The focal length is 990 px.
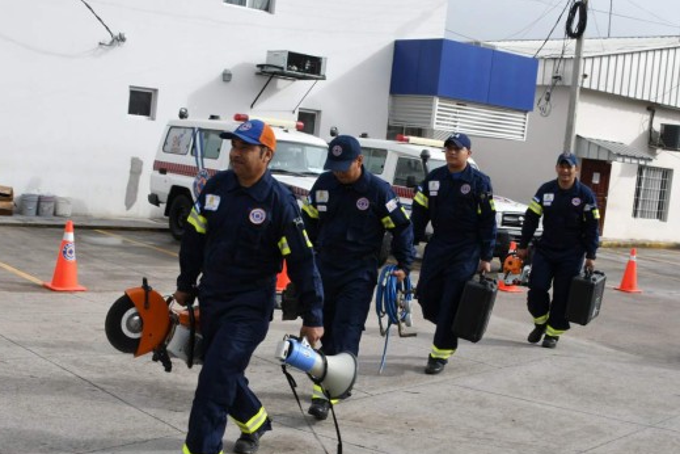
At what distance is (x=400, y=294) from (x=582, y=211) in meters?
2.60

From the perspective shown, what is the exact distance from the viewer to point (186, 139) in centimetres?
1577

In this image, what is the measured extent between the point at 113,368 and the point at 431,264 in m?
2.70

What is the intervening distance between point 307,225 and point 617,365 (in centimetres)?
373

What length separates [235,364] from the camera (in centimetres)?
503

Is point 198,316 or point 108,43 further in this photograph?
point 108,43

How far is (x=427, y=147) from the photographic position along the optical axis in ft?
54.2

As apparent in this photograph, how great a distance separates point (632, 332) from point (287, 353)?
7650mm

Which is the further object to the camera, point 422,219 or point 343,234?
point 422,219

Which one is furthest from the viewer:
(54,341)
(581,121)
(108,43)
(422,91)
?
(581,121)

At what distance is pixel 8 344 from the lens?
7.58 m

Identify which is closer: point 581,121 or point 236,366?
point 236,366

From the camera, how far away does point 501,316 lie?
11.6m

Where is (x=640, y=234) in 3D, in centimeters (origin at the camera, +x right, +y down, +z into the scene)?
(865, 21, 2841)

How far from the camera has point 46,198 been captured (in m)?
17.3

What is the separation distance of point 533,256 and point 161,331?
18.0 feet

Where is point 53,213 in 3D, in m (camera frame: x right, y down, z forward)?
(-5.10, -0.24, 17.53)

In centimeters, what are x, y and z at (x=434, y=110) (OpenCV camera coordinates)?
(205, -253, 2147)

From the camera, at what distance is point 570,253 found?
9.56 m

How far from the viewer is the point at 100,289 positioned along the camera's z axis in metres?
11.1

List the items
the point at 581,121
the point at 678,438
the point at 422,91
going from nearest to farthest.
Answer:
the point at 678,438, the point at 422,91, the point at 581,121

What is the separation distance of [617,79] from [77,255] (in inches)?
676

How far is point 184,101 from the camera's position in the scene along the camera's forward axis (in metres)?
19.2
